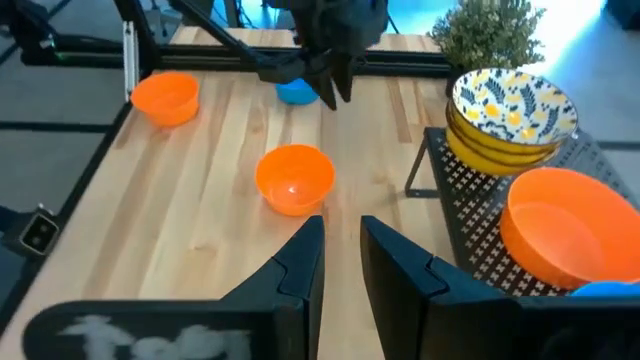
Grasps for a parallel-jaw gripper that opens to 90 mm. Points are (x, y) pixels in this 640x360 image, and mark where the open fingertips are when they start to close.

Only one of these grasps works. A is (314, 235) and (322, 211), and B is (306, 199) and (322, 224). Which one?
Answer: B

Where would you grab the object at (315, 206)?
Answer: [[292, 200], [300, 230]]

